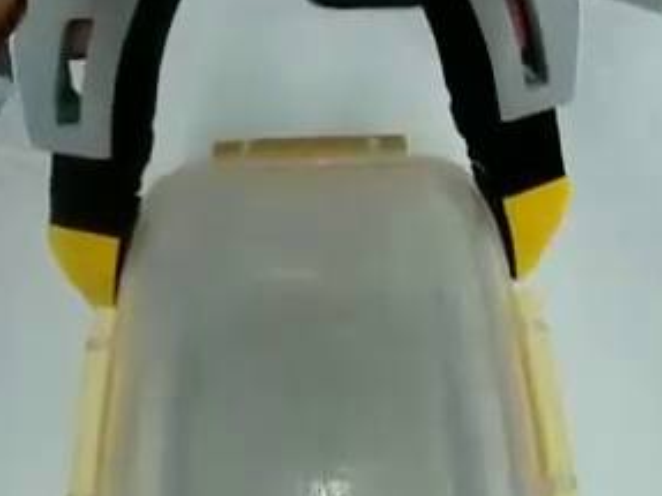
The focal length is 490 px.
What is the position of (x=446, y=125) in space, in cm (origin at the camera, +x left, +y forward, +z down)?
(-6.9, 28.5, -7.6)

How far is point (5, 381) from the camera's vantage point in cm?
18.6

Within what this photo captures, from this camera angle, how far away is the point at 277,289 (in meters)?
0.13

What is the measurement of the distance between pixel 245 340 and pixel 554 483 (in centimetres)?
9.3

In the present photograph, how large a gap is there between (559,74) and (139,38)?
9.9 centimetres

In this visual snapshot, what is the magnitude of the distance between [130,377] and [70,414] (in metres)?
0.09

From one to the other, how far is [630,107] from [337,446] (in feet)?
1.15

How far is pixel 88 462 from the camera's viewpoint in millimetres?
118

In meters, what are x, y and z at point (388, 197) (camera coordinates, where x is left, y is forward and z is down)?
(-0.018, 0.149, -0.016)

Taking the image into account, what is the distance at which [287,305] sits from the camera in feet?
0.41

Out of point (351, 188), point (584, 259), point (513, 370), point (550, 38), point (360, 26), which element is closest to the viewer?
point (550, 38)

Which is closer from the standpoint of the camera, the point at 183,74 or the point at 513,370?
the point at 513,370

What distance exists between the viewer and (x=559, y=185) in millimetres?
132

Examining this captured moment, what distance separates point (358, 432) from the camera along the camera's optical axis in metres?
0.11

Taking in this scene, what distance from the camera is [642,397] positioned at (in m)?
0.18

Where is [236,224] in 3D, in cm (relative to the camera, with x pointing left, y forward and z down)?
(2.7, 14.0, -0.7)

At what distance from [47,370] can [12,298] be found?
0.171 feet

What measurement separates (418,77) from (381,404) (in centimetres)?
26.0

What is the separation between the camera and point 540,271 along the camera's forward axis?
8.74 inches

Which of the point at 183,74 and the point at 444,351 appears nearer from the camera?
the point at 444,351

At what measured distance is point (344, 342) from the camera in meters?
0.12

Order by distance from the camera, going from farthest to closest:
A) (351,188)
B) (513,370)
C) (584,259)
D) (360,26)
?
(360,26)
(584,259)
(351,188)
(513,370)

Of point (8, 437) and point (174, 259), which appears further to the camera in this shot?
point (8, 437)
